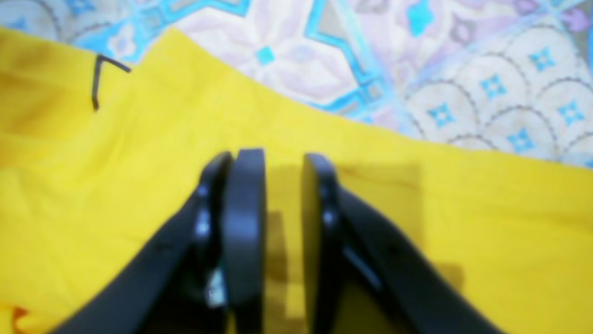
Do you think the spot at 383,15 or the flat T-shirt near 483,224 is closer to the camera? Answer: Going with the flat T-shirt near 483,224.
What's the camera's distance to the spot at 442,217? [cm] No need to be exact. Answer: Roughly 16 centimeters.
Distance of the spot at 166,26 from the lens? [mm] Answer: It's about 196 millimeters away.
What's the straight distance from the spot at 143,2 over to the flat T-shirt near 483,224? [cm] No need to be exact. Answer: Around 17 centimeters.
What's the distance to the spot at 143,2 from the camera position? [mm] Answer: Roughly 196 millimeters.
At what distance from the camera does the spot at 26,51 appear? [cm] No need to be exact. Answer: The spot at 26,51 sits about 18 centimeters away.
